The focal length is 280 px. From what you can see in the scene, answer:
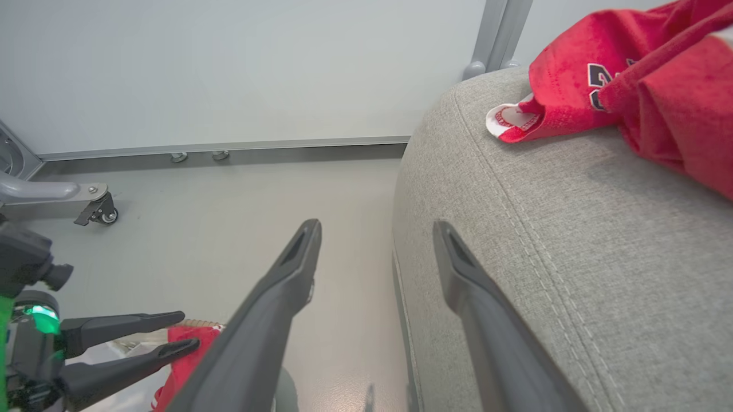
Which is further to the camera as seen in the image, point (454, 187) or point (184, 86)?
point (184, 86)

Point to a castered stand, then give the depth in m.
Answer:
(97, 209), 0.517 m

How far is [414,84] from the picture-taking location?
529mm

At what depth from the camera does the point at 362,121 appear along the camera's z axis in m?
0.58

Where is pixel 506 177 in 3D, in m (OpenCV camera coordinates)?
(0.090, -0.019, 0.180)

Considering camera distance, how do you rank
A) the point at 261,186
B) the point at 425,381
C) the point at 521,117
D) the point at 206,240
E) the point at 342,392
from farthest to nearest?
the point at 261,186, the point at 206,240, the point at 342,392, the point at 425,381, the point at 521,117

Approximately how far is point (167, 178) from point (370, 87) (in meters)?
0.51

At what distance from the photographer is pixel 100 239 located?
0.53 metres

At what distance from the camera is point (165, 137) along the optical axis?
57.4 centimetres

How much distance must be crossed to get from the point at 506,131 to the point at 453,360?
0.509 feet

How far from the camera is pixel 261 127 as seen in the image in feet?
1.89

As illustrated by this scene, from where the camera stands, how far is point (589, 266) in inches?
5.18

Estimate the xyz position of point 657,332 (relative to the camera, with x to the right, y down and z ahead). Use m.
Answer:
(0.118, 0.051, 0.108)

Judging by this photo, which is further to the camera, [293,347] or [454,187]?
[293,347]

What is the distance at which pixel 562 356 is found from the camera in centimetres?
12.2

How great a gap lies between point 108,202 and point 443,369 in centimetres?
66.4

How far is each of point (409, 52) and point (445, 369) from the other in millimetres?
478

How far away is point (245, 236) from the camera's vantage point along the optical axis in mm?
539
